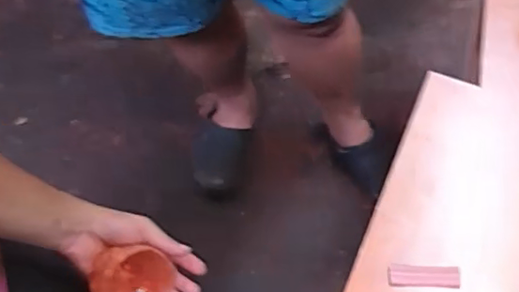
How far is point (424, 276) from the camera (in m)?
0.596
